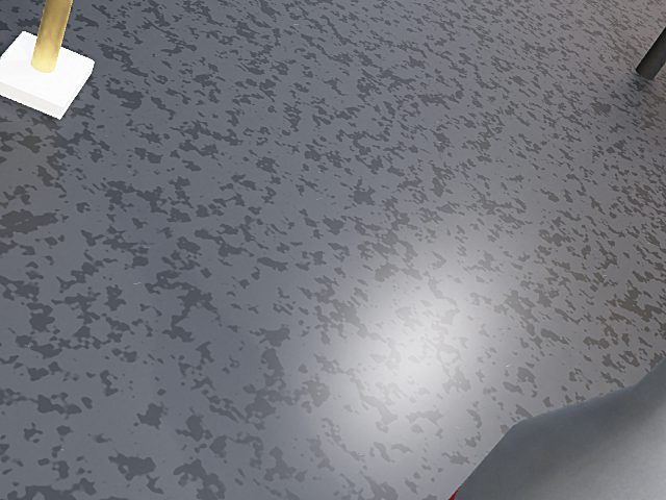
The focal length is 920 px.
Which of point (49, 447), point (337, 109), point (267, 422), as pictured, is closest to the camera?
point (49, 447)

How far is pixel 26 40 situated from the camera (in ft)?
2.338

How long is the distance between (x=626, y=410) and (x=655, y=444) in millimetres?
14

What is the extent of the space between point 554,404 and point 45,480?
372mm

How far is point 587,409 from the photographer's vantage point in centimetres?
32.6

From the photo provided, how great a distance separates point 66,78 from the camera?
0.697 m

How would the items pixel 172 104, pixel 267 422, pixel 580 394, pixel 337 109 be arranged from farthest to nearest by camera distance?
1. pixel 337 109
2. pixel 172 104
3. pixel 580 394
4. pixel 267 422

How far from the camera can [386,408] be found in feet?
1.983

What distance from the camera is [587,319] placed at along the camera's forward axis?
776mm

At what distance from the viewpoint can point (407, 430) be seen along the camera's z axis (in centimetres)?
59.8

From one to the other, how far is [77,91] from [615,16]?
37.91 inches

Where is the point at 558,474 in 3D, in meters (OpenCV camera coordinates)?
(0.078, 0.077, 0.319)

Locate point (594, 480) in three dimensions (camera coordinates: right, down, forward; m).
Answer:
(0.088, 0.078, 0.311)

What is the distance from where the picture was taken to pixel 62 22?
66.8 centimetres

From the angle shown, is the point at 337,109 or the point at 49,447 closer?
the point at 49,447

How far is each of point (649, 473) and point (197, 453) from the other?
0.931ft

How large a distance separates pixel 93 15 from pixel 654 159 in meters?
0.648

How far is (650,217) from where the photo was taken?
0.961 meters

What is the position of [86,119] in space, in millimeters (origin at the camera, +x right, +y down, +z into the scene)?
(-186, -99, 697)

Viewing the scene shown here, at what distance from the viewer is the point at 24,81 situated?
674mm

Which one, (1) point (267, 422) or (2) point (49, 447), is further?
(1) point (267, 422)

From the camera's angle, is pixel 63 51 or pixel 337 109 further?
pixel 337 109

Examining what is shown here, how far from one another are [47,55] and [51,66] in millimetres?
10
